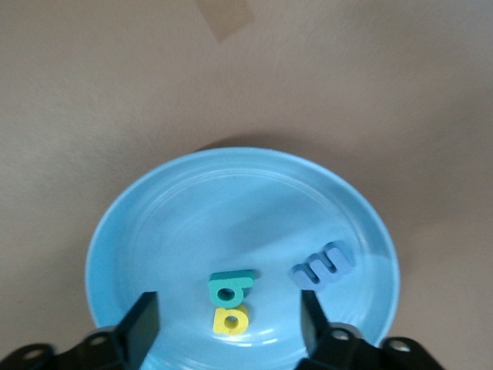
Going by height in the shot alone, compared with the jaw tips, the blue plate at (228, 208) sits higher.
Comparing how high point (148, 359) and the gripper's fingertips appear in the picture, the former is lower.
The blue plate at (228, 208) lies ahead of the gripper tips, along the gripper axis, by 0.031 meters.
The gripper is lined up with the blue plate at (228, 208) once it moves 0.003 meters to the left and 0.047 meters up.
